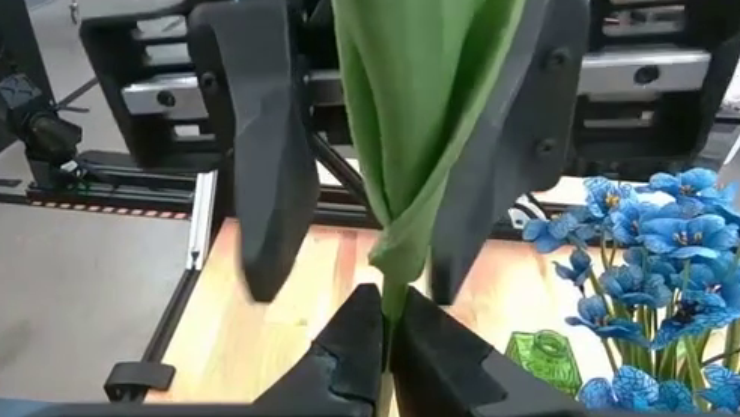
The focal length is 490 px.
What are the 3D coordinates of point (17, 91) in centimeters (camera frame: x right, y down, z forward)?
(-42.5, -14.2, 56.1)

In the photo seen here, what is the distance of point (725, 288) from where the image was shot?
203 millimetres

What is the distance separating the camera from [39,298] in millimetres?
1570

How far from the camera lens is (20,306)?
153.9 cm

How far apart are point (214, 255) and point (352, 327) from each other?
1.818 feet

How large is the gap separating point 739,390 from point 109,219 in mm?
2143

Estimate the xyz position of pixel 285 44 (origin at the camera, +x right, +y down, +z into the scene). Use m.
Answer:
(-0.022, -0.041, 0.123)

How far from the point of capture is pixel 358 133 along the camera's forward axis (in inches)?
3.37

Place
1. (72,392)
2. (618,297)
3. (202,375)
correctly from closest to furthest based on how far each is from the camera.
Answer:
(618,297), (202,375), (72,392)

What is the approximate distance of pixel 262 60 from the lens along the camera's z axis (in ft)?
0.400

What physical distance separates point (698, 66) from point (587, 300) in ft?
0.468

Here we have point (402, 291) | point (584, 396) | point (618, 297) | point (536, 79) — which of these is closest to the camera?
point (402, 291)

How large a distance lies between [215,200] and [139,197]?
0.417ft

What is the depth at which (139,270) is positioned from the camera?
1.721 metres

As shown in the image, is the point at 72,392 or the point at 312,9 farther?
the point at 72,392

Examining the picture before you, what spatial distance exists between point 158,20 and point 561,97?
122 mm

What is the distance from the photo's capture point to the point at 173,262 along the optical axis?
177.0cm

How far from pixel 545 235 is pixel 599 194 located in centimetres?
3.4

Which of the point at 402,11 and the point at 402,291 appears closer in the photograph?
the point at 402,11

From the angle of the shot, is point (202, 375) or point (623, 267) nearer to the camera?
point (623, 267)

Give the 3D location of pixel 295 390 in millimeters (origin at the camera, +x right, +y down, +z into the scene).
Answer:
(-9, 23, 60)

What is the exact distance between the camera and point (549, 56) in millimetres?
118

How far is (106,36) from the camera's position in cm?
15.1
